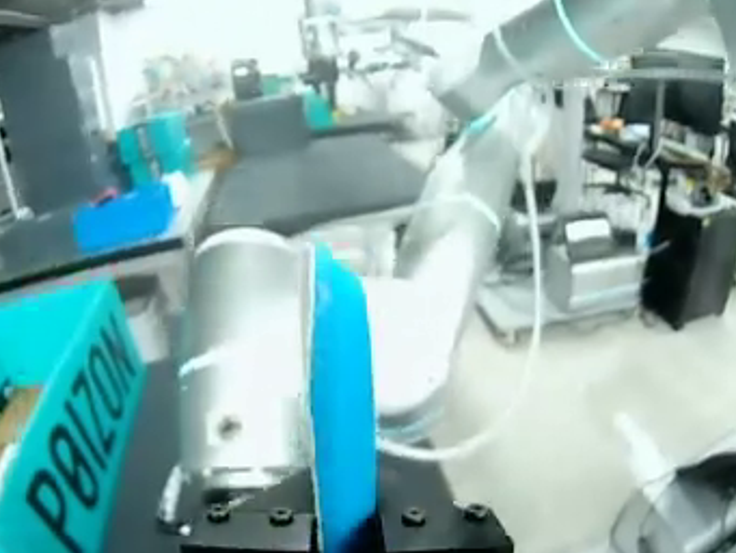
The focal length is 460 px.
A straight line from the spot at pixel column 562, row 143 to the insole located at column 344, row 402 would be 2.08 meters long.
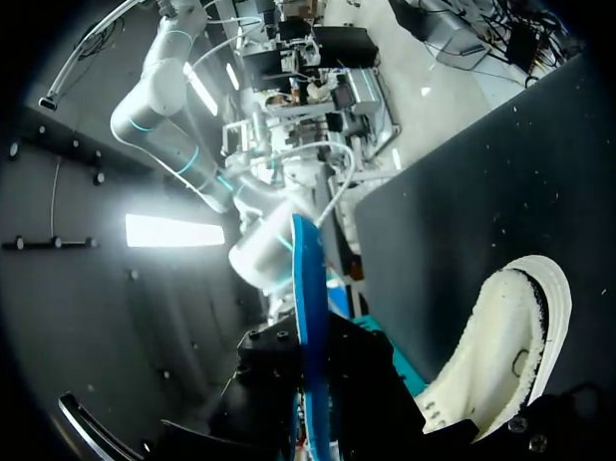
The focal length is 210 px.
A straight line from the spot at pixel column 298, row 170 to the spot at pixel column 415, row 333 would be 4.48 meters long.
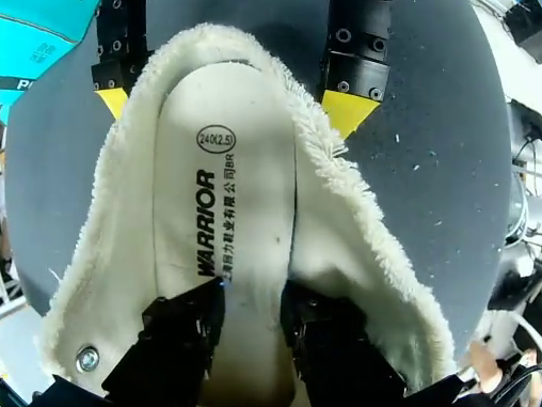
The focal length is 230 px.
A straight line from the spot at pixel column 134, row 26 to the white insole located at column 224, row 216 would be 0.10 meters long.
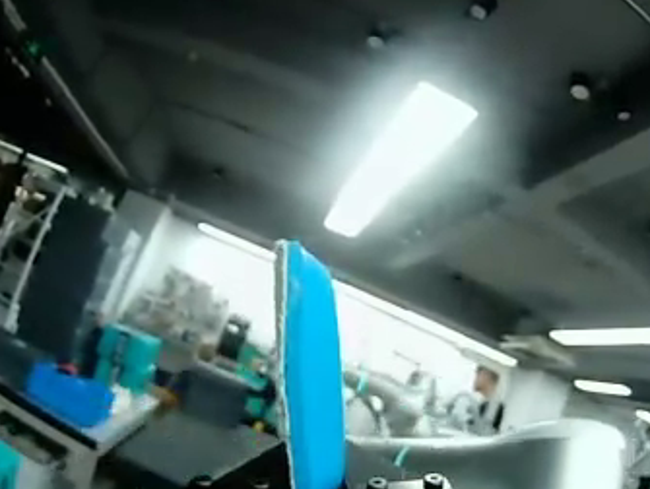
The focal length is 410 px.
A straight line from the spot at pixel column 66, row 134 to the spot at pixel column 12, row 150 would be 0.78 meters long.
